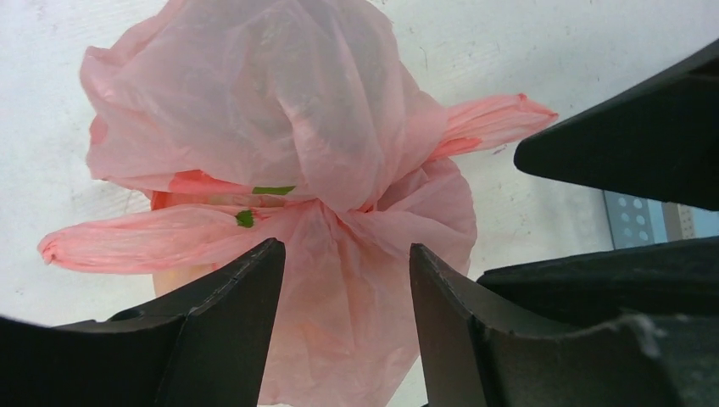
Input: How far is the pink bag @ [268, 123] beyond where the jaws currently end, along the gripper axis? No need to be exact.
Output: ~0.04 m
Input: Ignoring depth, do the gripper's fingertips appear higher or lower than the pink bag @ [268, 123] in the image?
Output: lower
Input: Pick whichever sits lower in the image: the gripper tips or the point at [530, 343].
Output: the point at [530, 343]
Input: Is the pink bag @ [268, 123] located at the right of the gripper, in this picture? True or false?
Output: false
